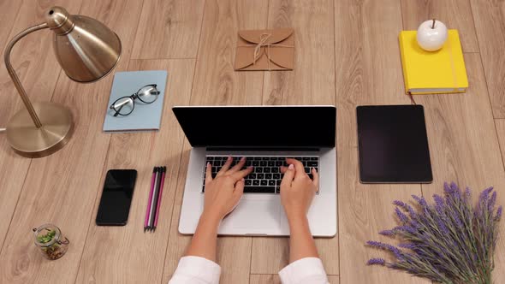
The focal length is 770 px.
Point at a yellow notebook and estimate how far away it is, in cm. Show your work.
Location: (432, 66)
Opposite edges: (400, 50), (467, 79)
Span in the image = sqrt((467 - 400)^2 + (79 - 50)^2) = 73 px
Real span: about 18.4 cm
Depth = focal length * real span / span in the image = 770 * 18.4 / 73 = 194.1 cm
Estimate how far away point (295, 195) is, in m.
1.747
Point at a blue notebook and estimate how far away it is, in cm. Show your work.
Location: (140, 109)
Opposite edges: (121, 131), (151, 71)
Span in the image = sqrt((151 - 121)^2 + (131 - 71)^2) = 67 px
Real span: about 17.4 cm
Depth = focal length * real span / span in the image = 770 * 17.4 / 67 = 200.0 cm
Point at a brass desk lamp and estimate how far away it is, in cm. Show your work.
Location: (78, 63)
Opposite edges: (23, 154), (90, 19)
Span in the image = sqrt((90 - 23)^2 + (154 - 19)^2) = 151 px
Real span: about 32.4 cm
Depth = focal length * real span / span in the image = 770 * 32.4 / 151 = 165.2 cm
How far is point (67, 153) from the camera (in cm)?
195.4
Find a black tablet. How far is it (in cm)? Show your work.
Location: (393, 144)
Opposite edges: (377, 105), (407, 182)
Span in the image = sqrt((407 - 377)^2 + (182 - 105)^2) = 83 px
Real span: about 19.9 cm
Depth = focal length * real span / span in the image = 770 * 19.9 / 83 = 184.6 cm
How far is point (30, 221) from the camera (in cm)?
187.0
